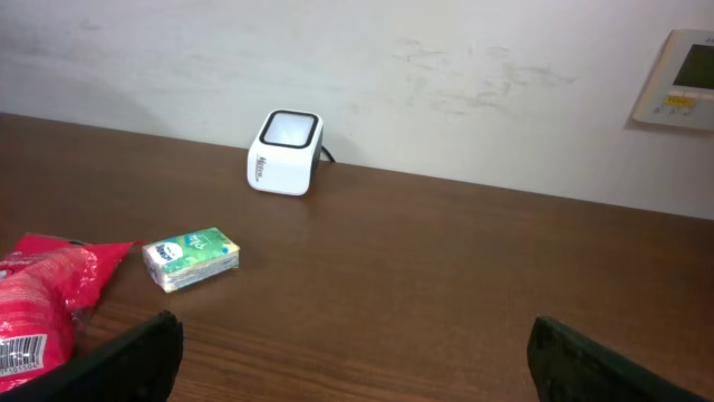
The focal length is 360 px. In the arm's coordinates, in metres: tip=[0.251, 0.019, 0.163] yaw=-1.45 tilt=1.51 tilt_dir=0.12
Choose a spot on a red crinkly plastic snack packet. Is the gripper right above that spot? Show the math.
Red crinkly plastic snack packet: pixel (56, 271)
Going straight down, the gripper lands: below the picture
Gap right in the picture ≈ -0.223 m
Gap up in the picture ≈ 0.152 m
Picture right, in the arm's axes = (cos(yaw), sin(yaw)) = (cos(-1.45), sin(-1.45)) = (0.121, -0.993)
Picture up, in the arm's axes = (-sin(yaw), cos(yaw)) = (0.993, 0.121)
Move = gap right * picture right + gap up * picture up = -0.223 * (0.121, -0.993) + 0.152 * (0.993, 0.121) = (0.124, 0.240) m
New position = tip + move = (0.251, 0.019) + (0.124, 0.240) = (0.375, 0.259) m
Distance to move = sqrt(0.124^2 + 0.240^2) = 0.270 m
Lined up (within 0.02 m)? 0.270 >= 0.02, so no
